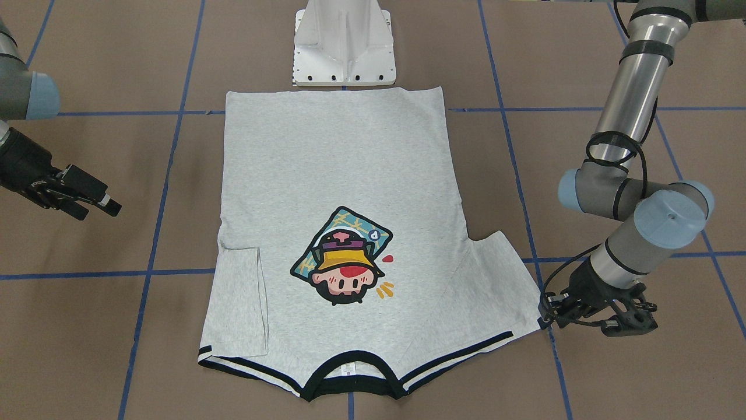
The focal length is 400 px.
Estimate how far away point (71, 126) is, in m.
0.948
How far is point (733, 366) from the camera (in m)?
0.781
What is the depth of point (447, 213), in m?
0.889
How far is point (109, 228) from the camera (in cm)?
84.4
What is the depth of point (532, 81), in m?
1.067
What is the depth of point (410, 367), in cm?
75.3
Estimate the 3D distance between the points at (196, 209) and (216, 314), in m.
0.243
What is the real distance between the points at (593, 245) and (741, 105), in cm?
64.0
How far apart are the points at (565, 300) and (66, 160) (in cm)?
108.1
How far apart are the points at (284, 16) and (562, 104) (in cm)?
79.0
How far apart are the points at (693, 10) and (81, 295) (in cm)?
122.1
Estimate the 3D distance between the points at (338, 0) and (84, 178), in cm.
61.8
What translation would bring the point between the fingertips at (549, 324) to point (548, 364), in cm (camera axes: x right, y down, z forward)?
-0.4, 7.5, -0.7
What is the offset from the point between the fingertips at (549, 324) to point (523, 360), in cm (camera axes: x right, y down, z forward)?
-5.1, 6.8, -0.6
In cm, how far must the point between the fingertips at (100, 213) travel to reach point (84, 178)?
10.5
